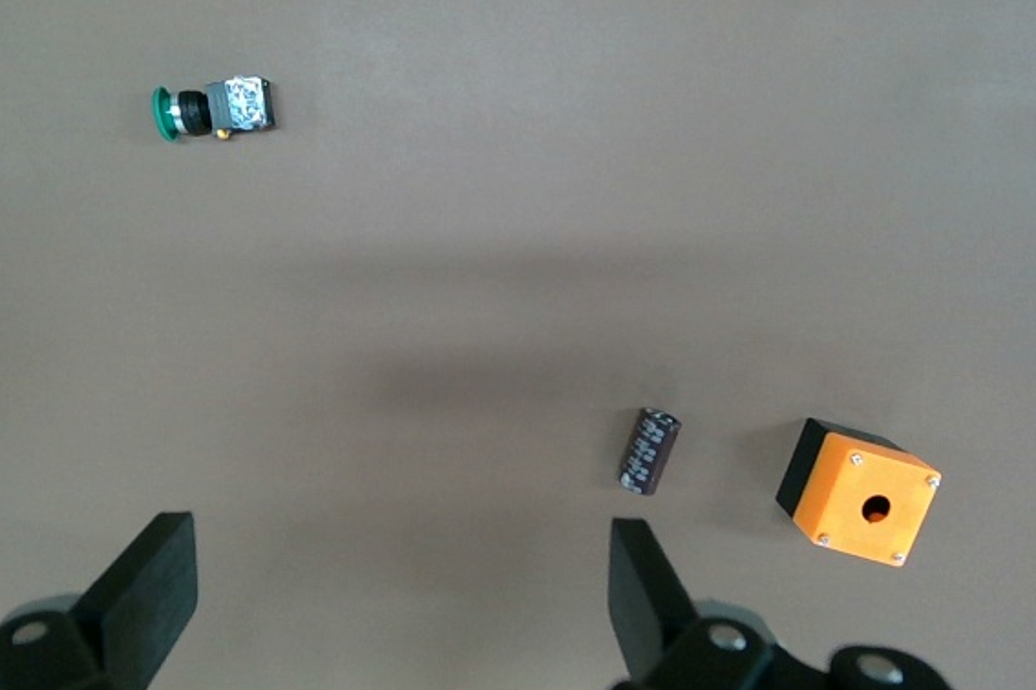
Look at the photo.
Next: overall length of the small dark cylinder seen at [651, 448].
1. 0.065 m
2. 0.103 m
1. 0.065 m
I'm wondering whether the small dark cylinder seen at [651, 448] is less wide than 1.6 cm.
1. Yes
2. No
2. No
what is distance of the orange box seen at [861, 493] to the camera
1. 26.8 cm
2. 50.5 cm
2. 50.5 cm
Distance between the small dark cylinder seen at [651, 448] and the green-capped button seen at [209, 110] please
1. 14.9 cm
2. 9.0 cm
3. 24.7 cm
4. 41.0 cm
4. 41.0 cm
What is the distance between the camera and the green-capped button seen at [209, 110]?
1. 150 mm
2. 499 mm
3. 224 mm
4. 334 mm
2. 499 mm
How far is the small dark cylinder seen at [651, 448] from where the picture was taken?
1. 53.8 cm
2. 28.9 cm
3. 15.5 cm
1. 53.8 cm
